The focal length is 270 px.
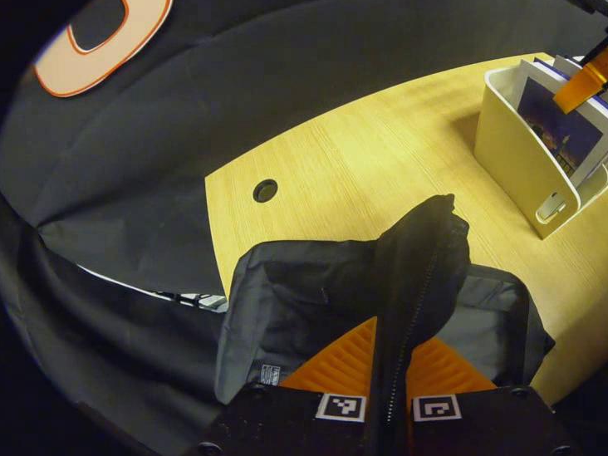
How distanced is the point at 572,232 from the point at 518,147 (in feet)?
0.686

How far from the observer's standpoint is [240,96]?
0.430 m

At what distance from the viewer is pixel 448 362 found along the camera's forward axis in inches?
3.33

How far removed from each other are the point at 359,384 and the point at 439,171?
429 millimetres

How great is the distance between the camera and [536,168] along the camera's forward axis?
239 millimetres

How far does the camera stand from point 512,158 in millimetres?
284

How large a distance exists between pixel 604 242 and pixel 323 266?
0.490 m

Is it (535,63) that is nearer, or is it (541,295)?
(535,63)

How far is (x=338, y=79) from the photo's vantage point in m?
0.453

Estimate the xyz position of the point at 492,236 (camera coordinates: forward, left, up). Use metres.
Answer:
(0.332, -0.285, -0.017)

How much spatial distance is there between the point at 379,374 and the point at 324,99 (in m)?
0.556

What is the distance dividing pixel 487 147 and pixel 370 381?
42.8 cm

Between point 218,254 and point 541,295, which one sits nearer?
point 541,295

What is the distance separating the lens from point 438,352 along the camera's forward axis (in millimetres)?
94

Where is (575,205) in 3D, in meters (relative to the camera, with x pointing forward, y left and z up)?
(0.190, -0.315, 0.029)

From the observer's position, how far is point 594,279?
225mm

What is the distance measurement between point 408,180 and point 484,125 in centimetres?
17.1

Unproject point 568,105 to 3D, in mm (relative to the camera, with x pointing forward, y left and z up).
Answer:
(150, -277, 160)

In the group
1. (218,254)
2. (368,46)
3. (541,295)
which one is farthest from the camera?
(218,254)

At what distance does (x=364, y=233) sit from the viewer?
16.48 inches

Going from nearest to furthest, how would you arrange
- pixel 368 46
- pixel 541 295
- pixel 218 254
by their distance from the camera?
pixel 541 295 < pixel 368 46 < pixel 218 254

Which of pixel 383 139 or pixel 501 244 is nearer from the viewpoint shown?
pixel 501 244

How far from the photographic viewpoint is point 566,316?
0.233 meters
